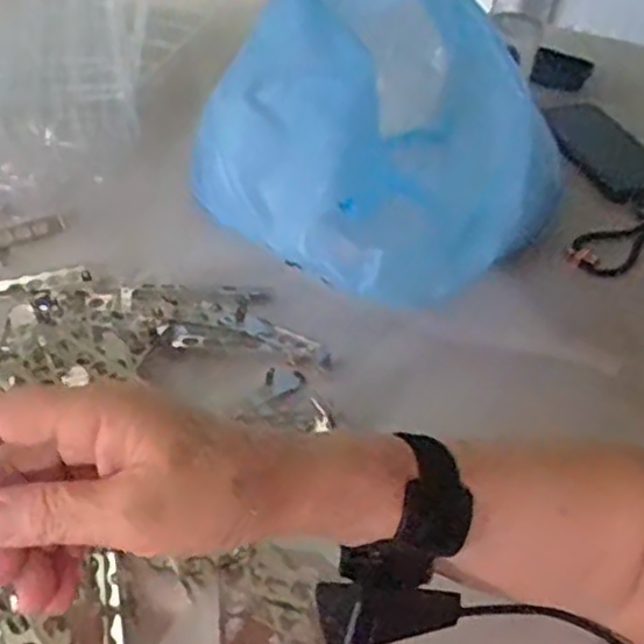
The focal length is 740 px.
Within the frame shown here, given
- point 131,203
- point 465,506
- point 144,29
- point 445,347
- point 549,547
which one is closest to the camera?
point 465,506

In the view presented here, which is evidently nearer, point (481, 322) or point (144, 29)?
point (481, 322)

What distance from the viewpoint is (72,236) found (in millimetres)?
663

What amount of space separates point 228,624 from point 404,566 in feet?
0.378

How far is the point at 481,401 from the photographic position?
0.630 metres

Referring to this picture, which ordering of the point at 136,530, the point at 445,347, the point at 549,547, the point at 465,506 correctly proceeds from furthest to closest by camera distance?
the point at 445,347
the point at 549,547
the point at 465,506
the point at 136,530

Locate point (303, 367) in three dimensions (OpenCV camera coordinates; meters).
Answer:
(-0.014, 0.035, 0.562)

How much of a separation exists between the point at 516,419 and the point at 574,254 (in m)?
0.174

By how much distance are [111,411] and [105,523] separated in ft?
0.143

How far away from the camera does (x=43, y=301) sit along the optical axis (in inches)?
22.74

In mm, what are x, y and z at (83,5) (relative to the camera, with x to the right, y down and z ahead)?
(-253, -336, 783)

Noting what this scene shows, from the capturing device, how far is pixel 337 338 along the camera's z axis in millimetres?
633

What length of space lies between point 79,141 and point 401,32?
0.303 metres

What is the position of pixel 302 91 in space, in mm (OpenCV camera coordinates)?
(-16, -177, 577)

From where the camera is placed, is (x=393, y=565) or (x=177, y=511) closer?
(x=177, y=511)

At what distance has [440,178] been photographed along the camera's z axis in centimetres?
68.2

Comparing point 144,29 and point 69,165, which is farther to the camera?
point 144,29

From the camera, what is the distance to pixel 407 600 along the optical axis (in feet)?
1.200

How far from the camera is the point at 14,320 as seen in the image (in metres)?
0.558

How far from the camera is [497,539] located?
0.415 metres

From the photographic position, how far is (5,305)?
1.893 feet

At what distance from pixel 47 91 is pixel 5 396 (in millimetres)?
449
